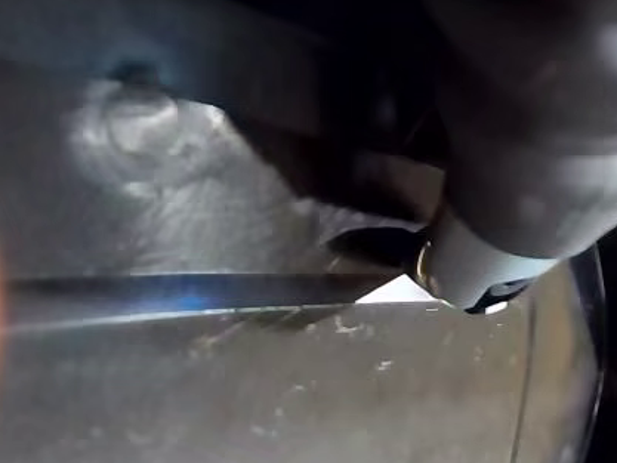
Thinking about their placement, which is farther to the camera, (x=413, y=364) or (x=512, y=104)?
(x=413, y=364)

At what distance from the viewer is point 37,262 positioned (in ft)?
0.294

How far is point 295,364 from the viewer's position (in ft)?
0.346

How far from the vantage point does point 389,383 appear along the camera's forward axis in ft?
0.382

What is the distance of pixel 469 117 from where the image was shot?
6.6cm

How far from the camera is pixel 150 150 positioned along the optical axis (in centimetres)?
9.7

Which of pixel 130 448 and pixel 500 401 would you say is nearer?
pixel 130 448

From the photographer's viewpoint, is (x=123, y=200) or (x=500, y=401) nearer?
(x=123, y=200)

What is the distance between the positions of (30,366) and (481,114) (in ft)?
0.289

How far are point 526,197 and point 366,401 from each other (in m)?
0.071

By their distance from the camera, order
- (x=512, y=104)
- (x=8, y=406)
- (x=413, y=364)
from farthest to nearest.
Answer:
(x=413, y=364)
(x=8, y=406)
(x=512, y=104)

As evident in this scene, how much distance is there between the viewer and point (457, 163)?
76mm

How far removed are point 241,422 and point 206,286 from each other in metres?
0.032

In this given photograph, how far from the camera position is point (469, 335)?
12.6 cm

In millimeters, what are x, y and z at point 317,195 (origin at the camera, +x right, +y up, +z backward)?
(2, 8, -107)

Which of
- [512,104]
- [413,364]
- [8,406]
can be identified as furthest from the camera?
[413,364]

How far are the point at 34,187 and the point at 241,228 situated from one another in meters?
0.037

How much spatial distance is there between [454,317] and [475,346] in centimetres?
1.4

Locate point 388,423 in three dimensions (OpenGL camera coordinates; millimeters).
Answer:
(22, -52, -118)

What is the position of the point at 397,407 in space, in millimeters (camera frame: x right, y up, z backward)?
(24, -48, -119)

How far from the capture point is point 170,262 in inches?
3.81

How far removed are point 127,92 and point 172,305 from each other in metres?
0.043

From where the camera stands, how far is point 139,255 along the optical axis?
3.75 inches
